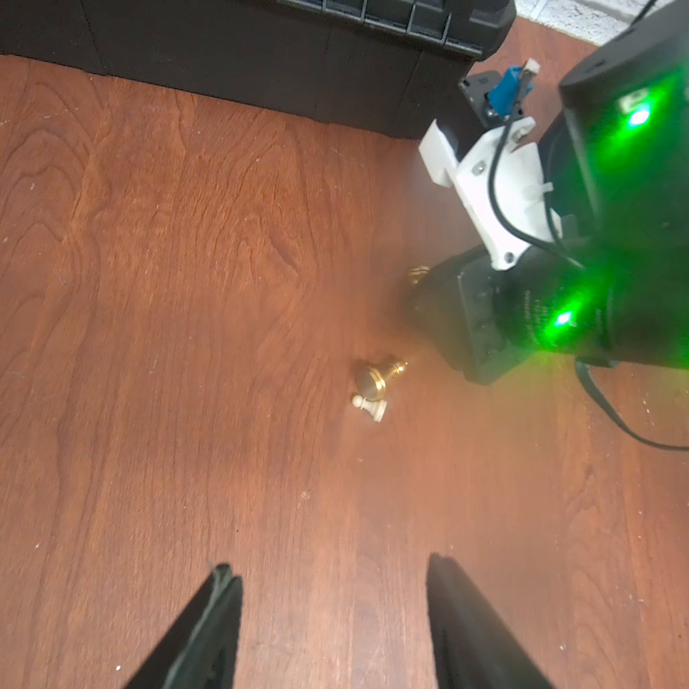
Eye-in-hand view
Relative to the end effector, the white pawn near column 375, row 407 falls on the right.
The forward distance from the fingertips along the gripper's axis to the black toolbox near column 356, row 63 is 30.1 cm.
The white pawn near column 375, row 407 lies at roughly 28.3 cm from the camera.
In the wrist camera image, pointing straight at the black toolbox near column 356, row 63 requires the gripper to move up.
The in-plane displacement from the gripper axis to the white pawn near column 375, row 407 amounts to 2.5 cm to the right and 7.7 cm down.
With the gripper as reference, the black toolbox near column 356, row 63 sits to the right.
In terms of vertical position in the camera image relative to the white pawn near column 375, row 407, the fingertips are further down.
